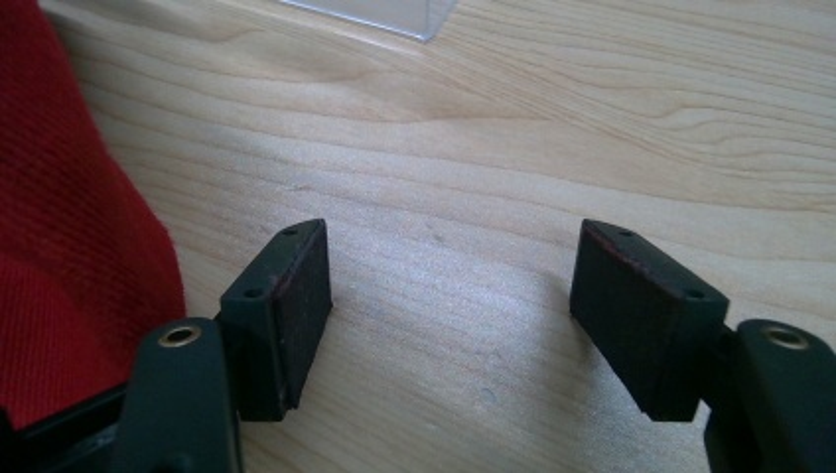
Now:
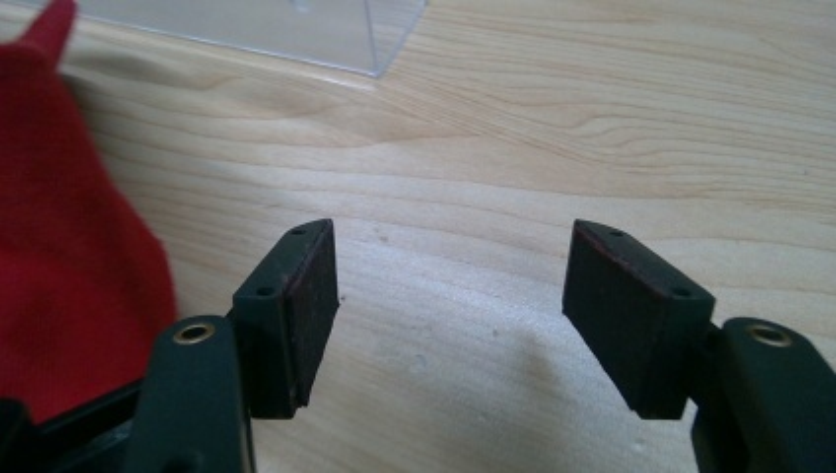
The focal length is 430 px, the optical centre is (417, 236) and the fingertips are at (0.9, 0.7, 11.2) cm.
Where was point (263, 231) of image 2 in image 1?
[288, 218]
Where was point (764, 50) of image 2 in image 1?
out of view
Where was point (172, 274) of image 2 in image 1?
[179, 267]
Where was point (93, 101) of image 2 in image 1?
[83, 46]
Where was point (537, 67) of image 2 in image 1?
[613, 44]
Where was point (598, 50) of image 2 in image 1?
[683, 28]
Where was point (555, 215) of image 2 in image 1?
[643, 221]
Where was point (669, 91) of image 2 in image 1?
[769, 82]
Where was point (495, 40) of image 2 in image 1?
[563, 9]
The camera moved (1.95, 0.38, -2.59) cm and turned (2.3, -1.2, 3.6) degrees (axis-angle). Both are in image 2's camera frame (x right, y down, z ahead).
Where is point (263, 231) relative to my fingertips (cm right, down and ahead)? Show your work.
Same point in image 1: (288, 218)
Lens distortion: small
Corrected for the turn = (288, 218) rotated by (-2.3, 1.2, -3.6) degrees = (297, 243)
Shift in x = 297 - 263 = 34 px
Pixels from centre = 297 - 417 = -120 px
Depth = (focal length × move right - pixels from centre × move ahead) / shift = (430 × 1.95 - (-120) × (-2.59)) / 34 = (838.5 - 310.8) / 34 = 527.7 / 34 = 15.5 cm
Right of the camera = (x - centre x) × depth / focal length = (263 - 417) × 15.5 / 430 = -5.6 cm
Down from the camera = (y - centre y) × depth / focal length = (231 - 236) × 15.5 / 430 = -0.2 cm
Offset = (right, down, depth) - fingertips = (-5.6, -0.2, 15.5) - (0.9, 0.7, 11.2) = (-6.5, -0.9, 4.3) cm
Between the fingers? no
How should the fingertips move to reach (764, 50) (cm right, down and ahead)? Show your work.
Same point in image 1: out of view, so can't triangulate
Estimated depth ≈ 18.3 cm
Right of the camera ≈ 14.9 cm
Down from the camera ≈ -8.0 cm
Offset = (right, down, depth) - fingertips = (14.9, -8.0, 18.3) - (0.9, 0.7, 11.2) = (14.0, -8.7, 7.1) cm
Between the fingers? no
